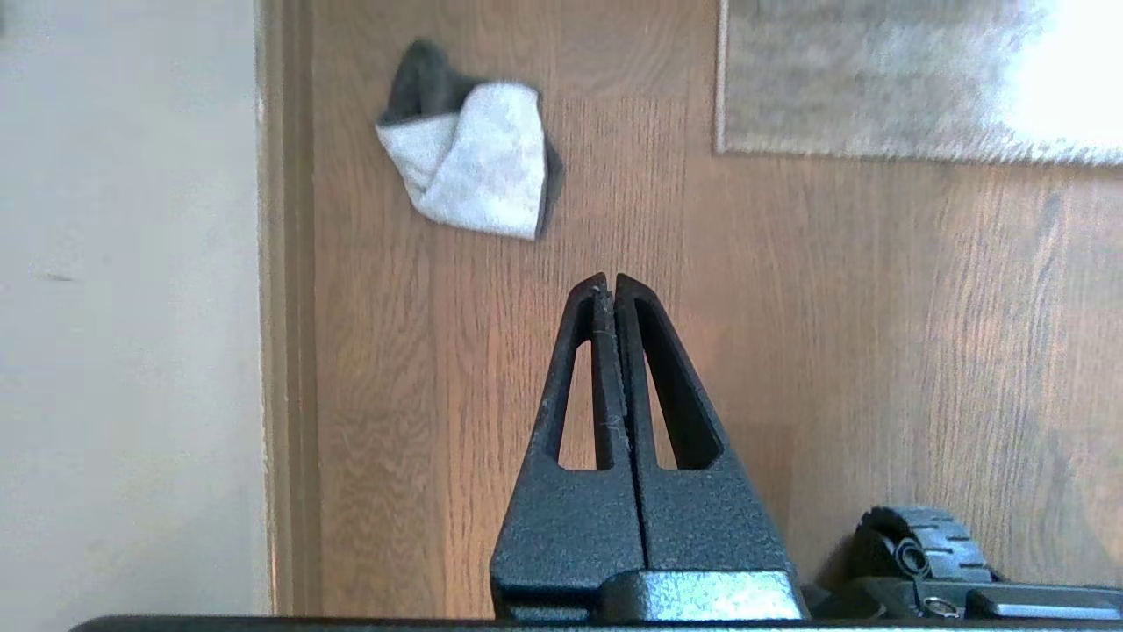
In this image, is the cloth narrower than 27 cm?
=> yes
